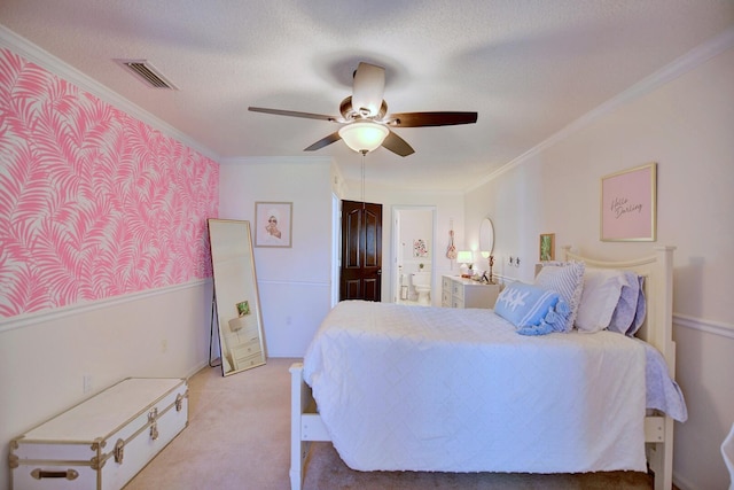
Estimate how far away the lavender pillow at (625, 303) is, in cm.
184.9
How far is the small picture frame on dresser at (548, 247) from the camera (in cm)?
299.8
